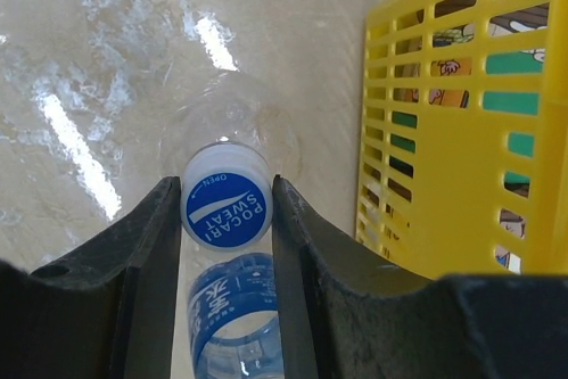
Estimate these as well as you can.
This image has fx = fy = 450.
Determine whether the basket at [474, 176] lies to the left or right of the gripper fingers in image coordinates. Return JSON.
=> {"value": "right"}
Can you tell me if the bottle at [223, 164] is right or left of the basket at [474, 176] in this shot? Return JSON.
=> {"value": "left"}
